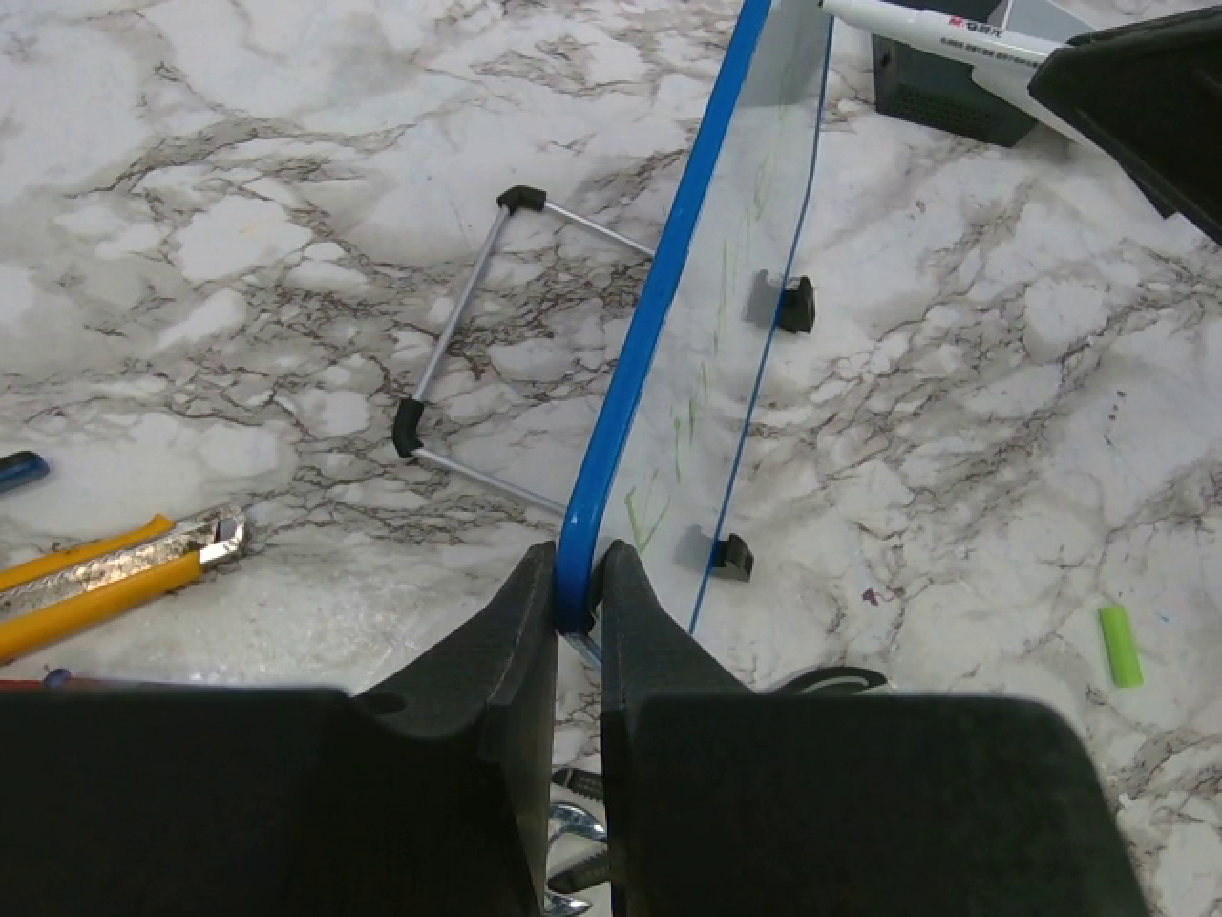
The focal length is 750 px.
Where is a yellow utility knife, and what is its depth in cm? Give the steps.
Location: (62, 593)
Edge pixels: (104, 541), (130, 606)
Span in the image = √((130 - 104)² + (606 - 541)²) = 70 px
True span ≈ 2.8 cm
Distance = focal length × true span / span in the image = 750 × 2.8 / 70 = 30.0 cm
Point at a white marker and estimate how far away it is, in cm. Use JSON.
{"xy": [948, 37], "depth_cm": 21.2}
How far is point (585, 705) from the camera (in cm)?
32.2
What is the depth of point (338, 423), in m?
0.33
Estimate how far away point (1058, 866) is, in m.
0.03
